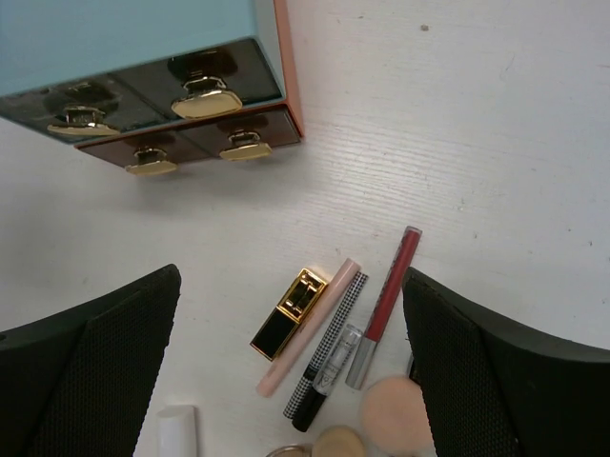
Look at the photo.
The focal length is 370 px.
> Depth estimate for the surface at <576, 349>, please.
7.1 cm
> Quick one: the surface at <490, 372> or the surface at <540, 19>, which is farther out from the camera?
The surface at <540, 19>
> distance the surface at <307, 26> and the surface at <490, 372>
33.4 cm
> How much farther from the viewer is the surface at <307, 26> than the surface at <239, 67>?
13.2 cm
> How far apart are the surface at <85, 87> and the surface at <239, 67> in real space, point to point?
8.4 cm
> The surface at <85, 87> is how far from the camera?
19.8 cm
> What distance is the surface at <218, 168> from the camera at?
33.1 cm
